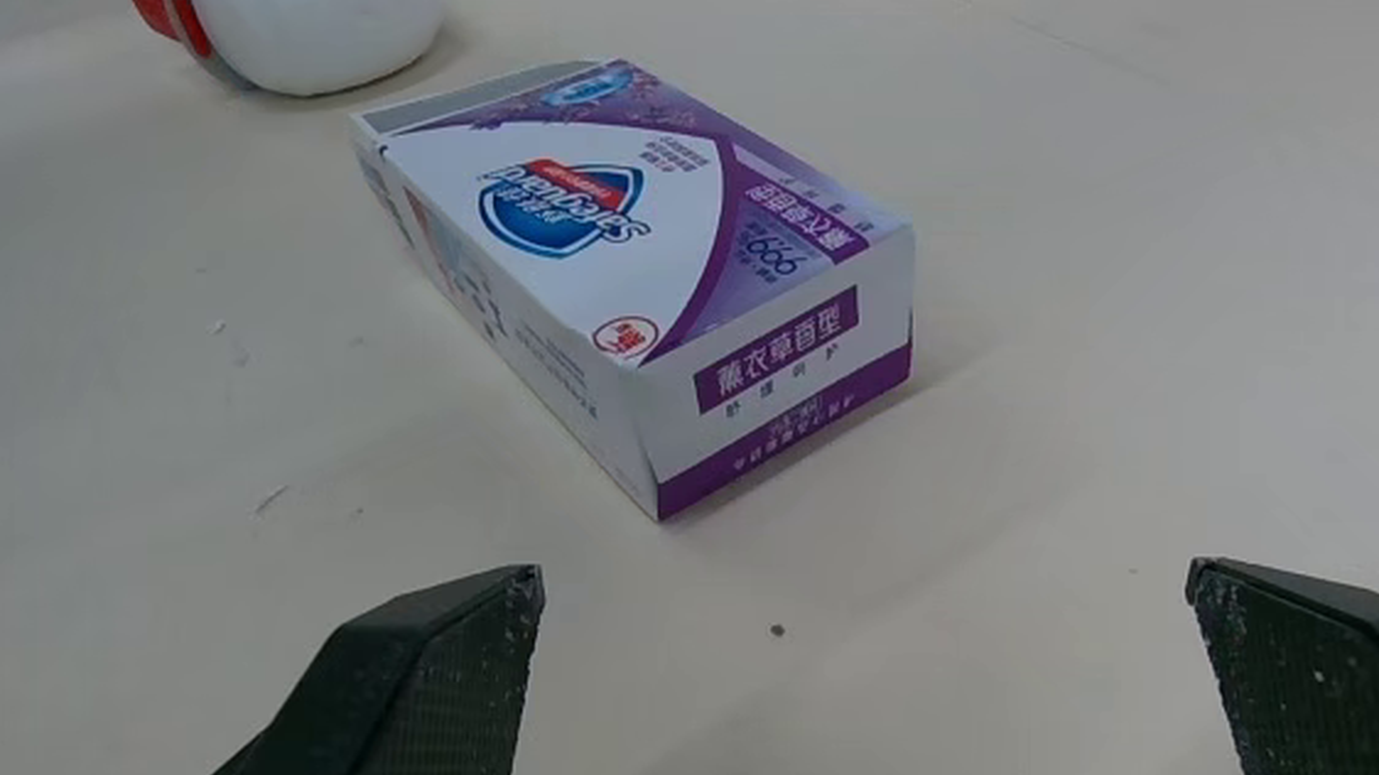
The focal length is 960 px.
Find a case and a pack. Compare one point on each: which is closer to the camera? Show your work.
Case: pixel (288, 1), depth ≈ 25.6 cm
Pack: pixel (639, 261), depth ≈ 16.3 cm
Depths: 16.3 < 25.6
Closer to the camera: pack
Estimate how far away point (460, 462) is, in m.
0.181
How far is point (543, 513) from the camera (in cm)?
17.2
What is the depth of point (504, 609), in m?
0.092
